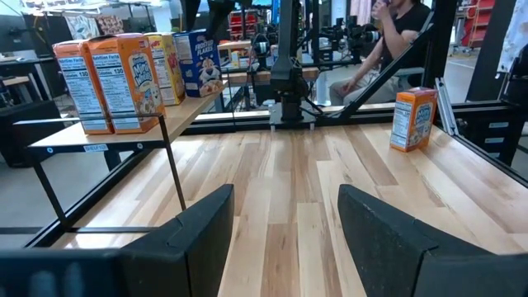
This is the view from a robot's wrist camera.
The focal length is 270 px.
In a horizontally flipped, selfie-style version of this photo, is the yellow cereal box at (162, 42) on the right or left?
A: left
B: right
B
Pushing it away from the image centre, which direction does the orange box at (124, 62) go: right or left?
A: right
B: left
B
